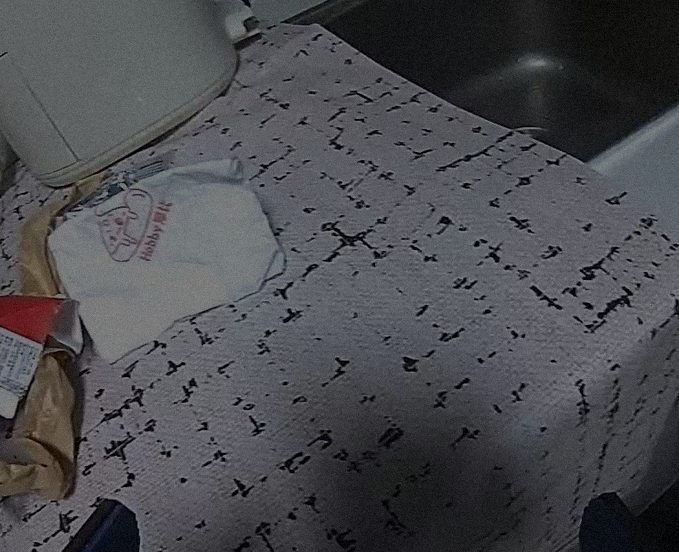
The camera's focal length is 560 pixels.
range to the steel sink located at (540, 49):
57.7 centimeters.
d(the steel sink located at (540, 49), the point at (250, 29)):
32.3 centimeters.
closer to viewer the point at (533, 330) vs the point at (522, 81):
The point at (533, 330).
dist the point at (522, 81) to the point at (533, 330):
46.1 centimeters.
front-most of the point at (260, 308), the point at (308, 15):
The point at (260, 308).
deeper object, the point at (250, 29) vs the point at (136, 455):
The point at (250, 29).
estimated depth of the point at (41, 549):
22.0 centimeters.
